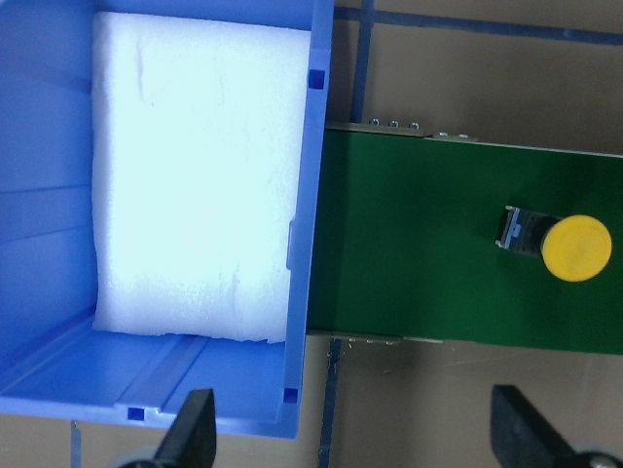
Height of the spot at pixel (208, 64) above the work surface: 2.4 cm.
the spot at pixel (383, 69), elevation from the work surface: 0.0 cm.
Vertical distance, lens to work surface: 39.8 cm.
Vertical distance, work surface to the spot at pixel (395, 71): 0.0 cm.
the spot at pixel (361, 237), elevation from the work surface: 5.7 cm.
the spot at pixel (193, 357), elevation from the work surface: 5.7 cm.
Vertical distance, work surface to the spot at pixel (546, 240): 12.1 cm.
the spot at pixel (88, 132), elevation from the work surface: 1.9 cm.
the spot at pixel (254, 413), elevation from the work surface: 12.3 cm.
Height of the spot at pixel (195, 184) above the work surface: 2.6 cm.
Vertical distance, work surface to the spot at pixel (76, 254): 4.2 cm.
